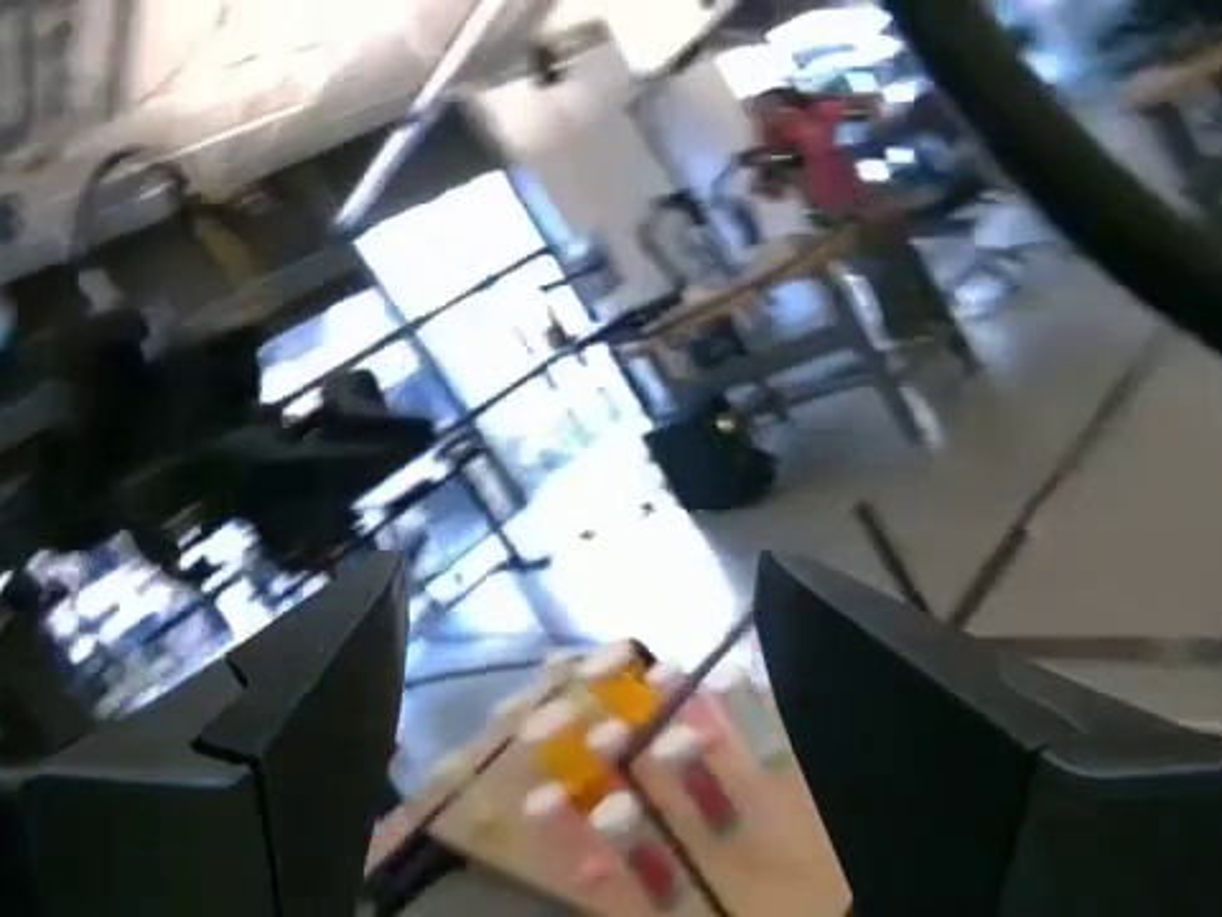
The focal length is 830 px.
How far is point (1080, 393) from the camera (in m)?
2.737
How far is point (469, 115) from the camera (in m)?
4.773
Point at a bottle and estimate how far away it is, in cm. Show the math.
Pixel: (675, 750)
Opposite edges: (664, 731), (738, 822)
Size in the image = sqrt((738 - 664)^2 + (822 - 731)^2) = 117 px
True size ≈ 6.7 cm
Depth = focal length * true size / size in the image = 830 * 6.7 / 117 = 47.5 cm
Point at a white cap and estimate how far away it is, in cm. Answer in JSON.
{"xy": [614, 816], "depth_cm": 46.3}
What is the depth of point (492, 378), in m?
4.782
